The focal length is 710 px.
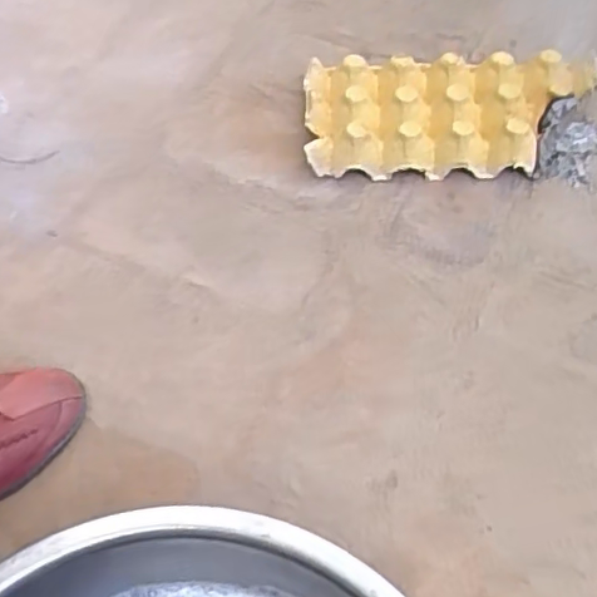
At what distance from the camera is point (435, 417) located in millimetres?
556

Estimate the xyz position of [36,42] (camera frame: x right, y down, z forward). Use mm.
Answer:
(-310, -304, 827)

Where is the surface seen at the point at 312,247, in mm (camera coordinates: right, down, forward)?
(13, -46, 644)

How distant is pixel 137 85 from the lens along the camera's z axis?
0.78 meters

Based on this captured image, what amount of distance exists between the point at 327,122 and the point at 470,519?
1.282ft

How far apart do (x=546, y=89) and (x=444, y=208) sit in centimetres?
15.8

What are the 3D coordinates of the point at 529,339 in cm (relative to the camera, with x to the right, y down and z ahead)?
(19.1, 3.4, 59.0)

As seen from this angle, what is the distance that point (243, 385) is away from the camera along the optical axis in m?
0.57

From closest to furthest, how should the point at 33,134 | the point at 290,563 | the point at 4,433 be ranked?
1. the point at 290,563
2. the point at 4,433
3. the point at 33,134

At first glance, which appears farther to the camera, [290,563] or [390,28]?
[390,28]

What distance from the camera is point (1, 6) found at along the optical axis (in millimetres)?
861

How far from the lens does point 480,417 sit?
1.819ft

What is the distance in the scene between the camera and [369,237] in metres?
0.65

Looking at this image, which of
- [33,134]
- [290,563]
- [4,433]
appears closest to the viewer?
[290,563]

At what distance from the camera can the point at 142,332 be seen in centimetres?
60.5

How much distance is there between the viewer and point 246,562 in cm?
42.3

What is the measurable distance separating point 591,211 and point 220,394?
1.232ft

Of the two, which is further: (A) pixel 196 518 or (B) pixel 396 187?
(B) pixel 396 187

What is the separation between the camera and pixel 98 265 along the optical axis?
64.1cm

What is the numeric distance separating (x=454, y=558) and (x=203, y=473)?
0.19 metres

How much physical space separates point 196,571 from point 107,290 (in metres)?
0.28

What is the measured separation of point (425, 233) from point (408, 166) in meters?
0.07
